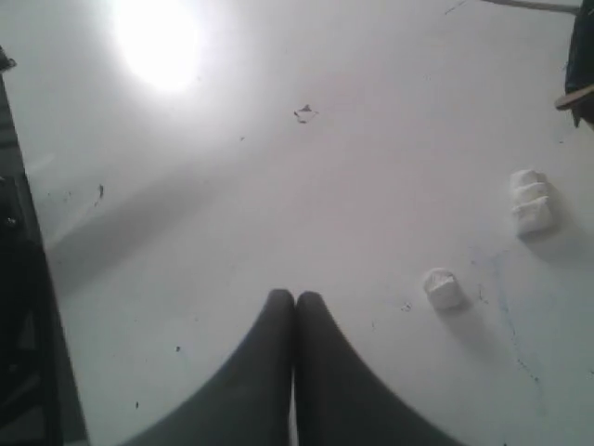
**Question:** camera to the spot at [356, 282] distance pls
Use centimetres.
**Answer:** Looks like 32.5 cm.

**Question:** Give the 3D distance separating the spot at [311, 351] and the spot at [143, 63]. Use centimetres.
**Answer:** ~59.5 cm

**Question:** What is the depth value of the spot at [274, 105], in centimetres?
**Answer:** Looks like 47.6 cm.

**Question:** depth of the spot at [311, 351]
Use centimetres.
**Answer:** 8.7 cm, roughly.

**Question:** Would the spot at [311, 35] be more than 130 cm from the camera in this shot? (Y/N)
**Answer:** N

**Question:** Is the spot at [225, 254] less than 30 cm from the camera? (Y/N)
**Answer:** N

